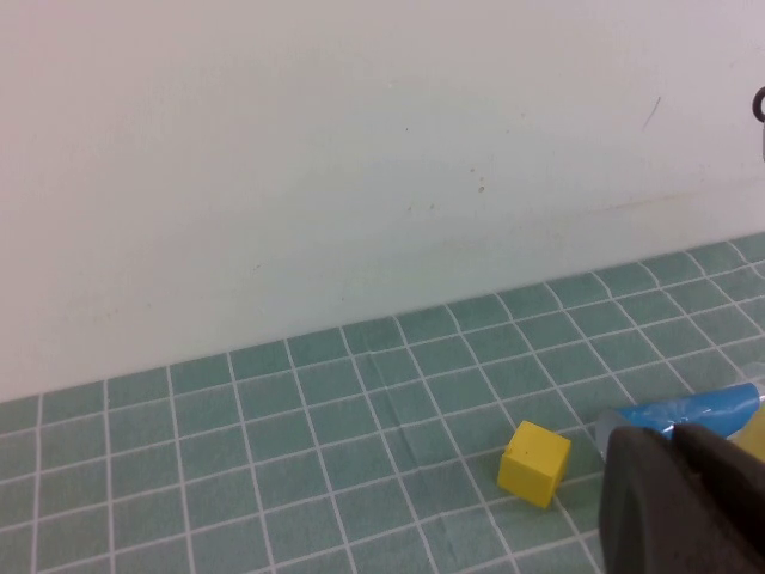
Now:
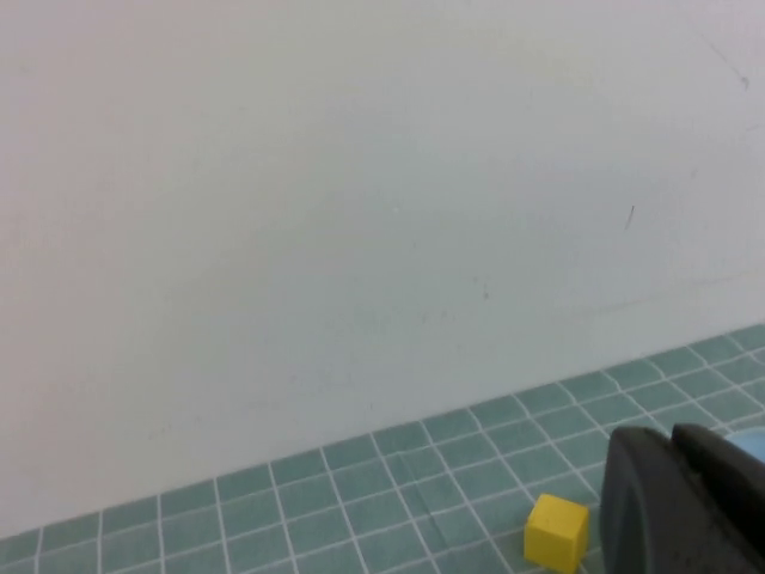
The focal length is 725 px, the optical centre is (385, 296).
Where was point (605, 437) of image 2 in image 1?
[591, 351]
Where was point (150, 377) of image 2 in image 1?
[93, 259]
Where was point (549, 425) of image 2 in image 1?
[532, 332]
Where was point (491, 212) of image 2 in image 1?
[500, 93]
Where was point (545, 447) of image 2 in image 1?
[527, 358]
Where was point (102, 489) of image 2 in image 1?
[42, 373]
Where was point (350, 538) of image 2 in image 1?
[314, 447]
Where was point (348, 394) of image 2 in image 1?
[319, 286]
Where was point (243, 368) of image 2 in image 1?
[201, 255]
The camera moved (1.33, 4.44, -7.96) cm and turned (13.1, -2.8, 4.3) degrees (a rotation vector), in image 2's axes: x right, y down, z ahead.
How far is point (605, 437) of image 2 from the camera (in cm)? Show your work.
Same point in image 1: (591, 351)
Lens distortion: small
Corrected for the turn = (591, 351) rotated by (-13.1, 2.8, -4.3) degrees = (650, 508)
Parallax in y = 508 - 437 = 71 px
Pixels from centre = 508 - 296 = 212 px
Depth = (focal length * move down - pixels from centre * move ahead) / parallax = (725 * 4.44 - 212 * (-7.96)) / 71 = (3219 - (-1687.52)) / 71 = 4906.52 / 71 = 69.1 cm
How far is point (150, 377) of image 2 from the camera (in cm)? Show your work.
Same point in image 1: (93, 259)
Lens distortion: small
Corrected for the turn = (93, 259) rotated by (-13.1, 2.8, -4.3) degrees = (133, 446)
Parallax in y = 446 - 377 = 69 px
Pixels from centre = 446 - 296 = 150 px
Depth = (focal length * move down - pixels from centre * move ahead) / parallax = (725 * 4.44 - 150 * (-7.96)) / 69 = (3219 - (-1194)) / 69 = 4413 / 69 = 64.0 cm
